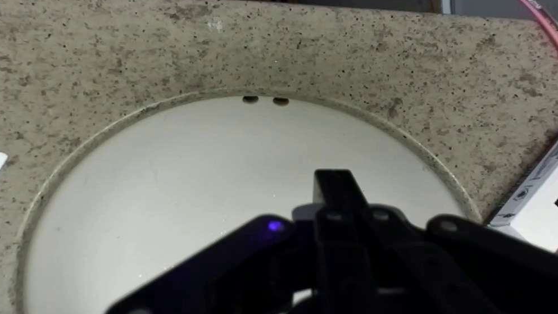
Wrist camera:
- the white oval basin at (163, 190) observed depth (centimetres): 38
